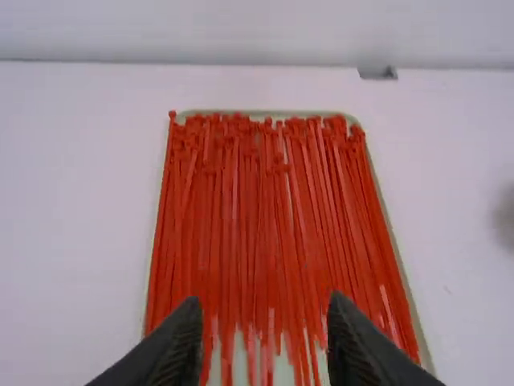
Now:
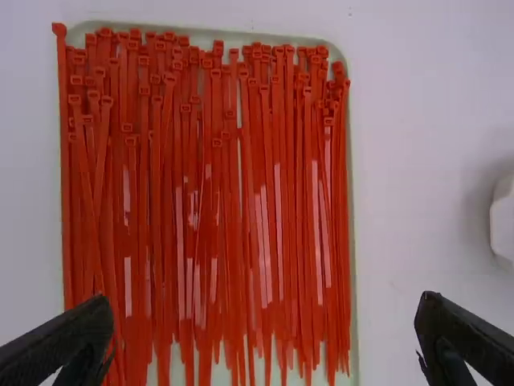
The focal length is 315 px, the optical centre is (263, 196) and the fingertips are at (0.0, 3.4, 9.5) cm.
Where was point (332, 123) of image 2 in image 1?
[356, 156]
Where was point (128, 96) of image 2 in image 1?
[209, 148]
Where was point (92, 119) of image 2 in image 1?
[186, 157]
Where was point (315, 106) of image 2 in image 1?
[341, 149]
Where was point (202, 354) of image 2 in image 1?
[264, 345]
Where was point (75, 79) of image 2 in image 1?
[178, 137]
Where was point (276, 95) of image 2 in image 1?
[311, 144]
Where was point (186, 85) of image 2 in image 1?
[248, 142]
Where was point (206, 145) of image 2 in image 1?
[262, 174]
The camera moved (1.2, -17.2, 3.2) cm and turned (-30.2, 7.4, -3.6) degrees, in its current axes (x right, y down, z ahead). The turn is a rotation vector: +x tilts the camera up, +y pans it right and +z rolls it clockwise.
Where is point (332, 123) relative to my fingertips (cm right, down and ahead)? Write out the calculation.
Same point in image 1: (356, 156)
Lens distortion: small
Corrected for the turn = (356, 156) rotated by (30.2, -7.4, 3.6) degrees = (338, -33)
Disparity in y = -33 - 123 = -156 px
Pixels from centre = -33 - 196 = -229 px
Depth = (focal length * move down - pixels from centre * move ahead) / disparity = (315 * (-17.2) - (-229) * 3.2) / (-156) = (-5418 - (-732.8)) / (-156) = -4685.2 / (-156) = 30.0 cm
Right of the camera = (x - centre x) * depth / focal length = (332 - 263) * 30.0 / 315 = 6.6 cm
Down from the camera = (y - centre y) * depth / focal length = (123 - 196) * 30.0 / 315 = -7.0 cm
From the fingertips = (right, down, depth) - fingertips = (6.6, -7.0, 30.0) - (0.0, 3.4, 9.5) = (6.6, -10.4, 20.5) cm
Between the fingers? no
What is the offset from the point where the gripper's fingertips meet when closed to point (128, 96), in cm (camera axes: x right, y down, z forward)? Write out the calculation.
Same point in image 1: (209, 148)
Lens distortion: small
Corrected for the turn = (209, 148) rotated by (30.2, -7.4, 3.6) degrees = (154, -71)
Disparity in y = -71 - 96 = -167 px
Pixels from centre = -71 - 196 = -267 px
Depth = (focal length * move down - pixels from centre * move ahead) / disparity = (315 * (-17.2) - (-267) * 3.2) / (-167) = (-5418 - (-854.4)) / (-167) = -4563.6 / (-167) = 27.3 cm
Right of the camera: about -11.9 cm
Down from the camera: about -8.7 cm
From the fingertips = (right, down, depth) - fingertips = (-11.9, -8.7, 27.3) - (0.0, 3.4, 9.5) = (-11.9, -12.1, 17.8) cm
Between the fingers? no
